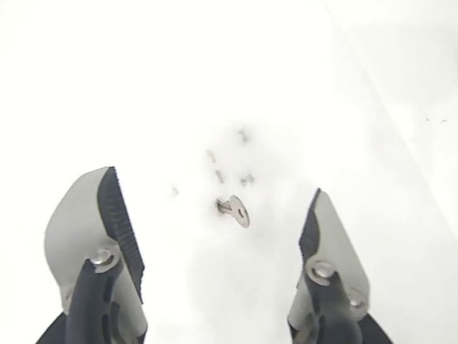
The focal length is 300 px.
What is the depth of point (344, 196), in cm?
17.3
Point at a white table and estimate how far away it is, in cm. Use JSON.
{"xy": [157, 20], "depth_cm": 20.1}
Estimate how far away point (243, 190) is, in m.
0.19
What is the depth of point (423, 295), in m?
0.16
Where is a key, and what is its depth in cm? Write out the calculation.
Location: (235, 211)
Opposite edges: (217, 198), (249, 217)
Apparent span = √((249 - 217)² + (217 - 198)²) = 37 px
True span ≈ 2.4 cm
Depth = focal length × true span / apparent span = 300 × 2.4 / 37 = 19.5 cm
